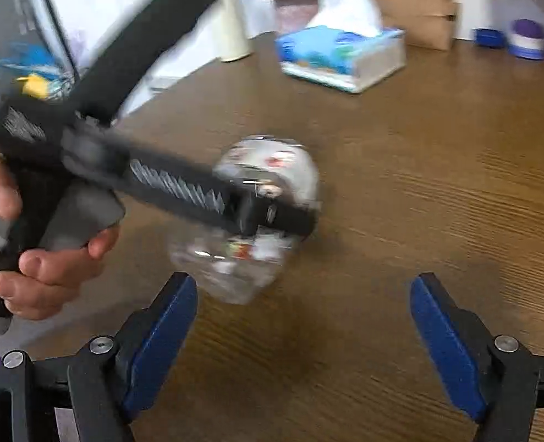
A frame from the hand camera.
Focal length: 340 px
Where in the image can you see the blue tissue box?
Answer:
(342, 58)
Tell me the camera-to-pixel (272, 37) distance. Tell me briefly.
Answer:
Maybe 61.4 cm.
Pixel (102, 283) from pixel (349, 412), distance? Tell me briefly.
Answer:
I'd say 21.3 cm.
